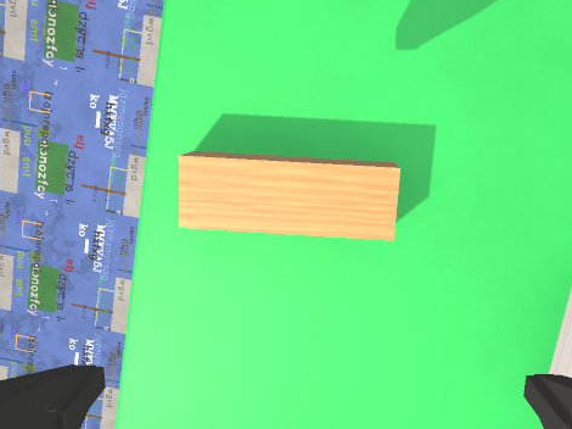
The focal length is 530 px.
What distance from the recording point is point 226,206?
21.7cm

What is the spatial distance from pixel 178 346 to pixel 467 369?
0.140m

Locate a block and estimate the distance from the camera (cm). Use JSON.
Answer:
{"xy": [289, 195], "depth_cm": 21.4}

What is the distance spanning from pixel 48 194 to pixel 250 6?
109.1cm

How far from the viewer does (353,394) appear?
0.831 ft

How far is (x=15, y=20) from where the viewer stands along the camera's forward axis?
112.5 centimetres

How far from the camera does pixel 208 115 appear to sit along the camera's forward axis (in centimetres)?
23.4

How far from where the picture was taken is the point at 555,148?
0.223 metres

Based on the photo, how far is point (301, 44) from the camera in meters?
0.225

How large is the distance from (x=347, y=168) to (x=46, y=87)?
1.098 m

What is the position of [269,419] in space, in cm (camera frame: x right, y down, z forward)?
(-0.8, 10.2, 26.0)

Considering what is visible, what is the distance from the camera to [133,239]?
3.912 ft

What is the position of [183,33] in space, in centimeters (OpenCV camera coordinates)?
(-4.3, -7.5, 22.9)

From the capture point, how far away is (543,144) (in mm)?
223
